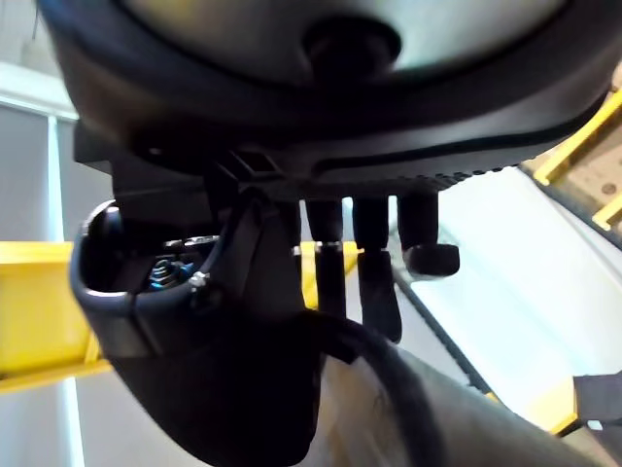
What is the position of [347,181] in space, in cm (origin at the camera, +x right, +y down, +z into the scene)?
(0.7, -1.3, 7.0)

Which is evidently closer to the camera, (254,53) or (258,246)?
(254,53)

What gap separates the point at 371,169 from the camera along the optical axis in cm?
6.6

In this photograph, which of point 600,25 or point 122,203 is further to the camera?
point 122,203

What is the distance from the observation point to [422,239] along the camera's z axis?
13.0 cm

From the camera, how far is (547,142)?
0.063 metres

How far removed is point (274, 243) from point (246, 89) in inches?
1.48

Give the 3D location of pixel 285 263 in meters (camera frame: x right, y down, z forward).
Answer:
(-0.009, 0.007, 0.080)

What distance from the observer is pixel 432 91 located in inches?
2.06

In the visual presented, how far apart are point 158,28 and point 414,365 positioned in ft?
0.292

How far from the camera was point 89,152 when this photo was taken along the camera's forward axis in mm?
64

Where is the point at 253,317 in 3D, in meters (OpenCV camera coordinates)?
(-0.014, 0.018, 0.067)

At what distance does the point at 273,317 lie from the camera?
0.074 metres

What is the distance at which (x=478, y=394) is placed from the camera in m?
0.078

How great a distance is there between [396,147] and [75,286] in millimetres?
72

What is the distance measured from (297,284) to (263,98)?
5.0 centimetres

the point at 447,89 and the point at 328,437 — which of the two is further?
the point at 328,437

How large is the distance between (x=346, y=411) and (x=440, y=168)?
67mm

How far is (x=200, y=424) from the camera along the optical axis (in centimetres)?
6.8

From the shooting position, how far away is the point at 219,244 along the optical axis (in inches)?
2.45

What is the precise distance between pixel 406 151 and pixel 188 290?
0.051m
